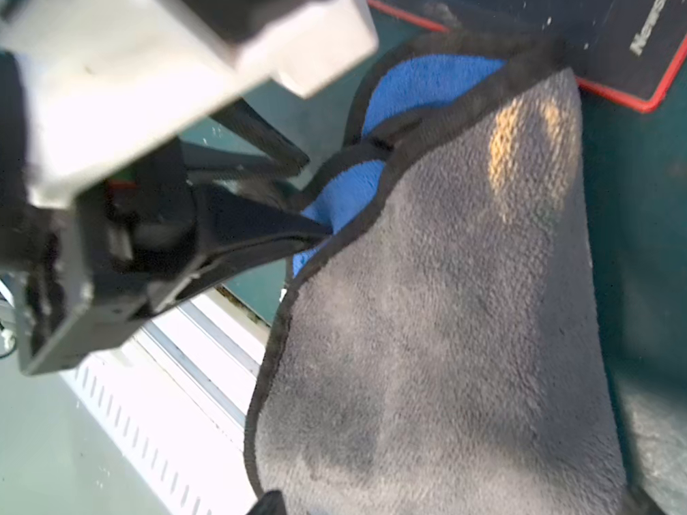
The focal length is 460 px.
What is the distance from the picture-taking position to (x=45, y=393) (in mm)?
410

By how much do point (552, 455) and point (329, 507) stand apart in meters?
0.099

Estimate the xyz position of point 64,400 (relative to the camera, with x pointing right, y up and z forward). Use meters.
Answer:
(-0.201, -0.100, 0.393)

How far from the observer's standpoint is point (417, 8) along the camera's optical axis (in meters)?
0.200

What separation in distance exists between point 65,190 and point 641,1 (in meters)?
0.192

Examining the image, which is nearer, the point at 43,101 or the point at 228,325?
the point at 43,101

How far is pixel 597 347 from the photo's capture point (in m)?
0.143

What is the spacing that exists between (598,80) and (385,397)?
13.9 centimetres

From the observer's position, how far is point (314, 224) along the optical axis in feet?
0.691

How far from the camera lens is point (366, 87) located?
212 mm

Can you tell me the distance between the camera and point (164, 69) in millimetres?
130

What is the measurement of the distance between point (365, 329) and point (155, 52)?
116 millimetres

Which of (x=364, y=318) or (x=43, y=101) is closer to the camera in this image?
(x=43, y=101)

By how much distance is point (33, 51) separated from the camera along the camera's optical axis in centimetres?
13.2

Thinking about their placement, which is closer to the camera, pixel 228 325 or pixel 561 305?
pixel 561 305

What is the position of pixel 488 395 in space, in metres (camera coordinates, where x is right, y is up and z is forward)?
(0.051, -0.045, 0.151)

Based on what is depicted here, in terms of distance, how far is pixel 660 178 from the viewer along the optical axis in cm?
14.0

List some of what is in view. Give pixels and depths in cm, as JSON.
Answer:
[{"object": "white slotted rail", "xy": [205, 403], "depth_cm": 29.3}]
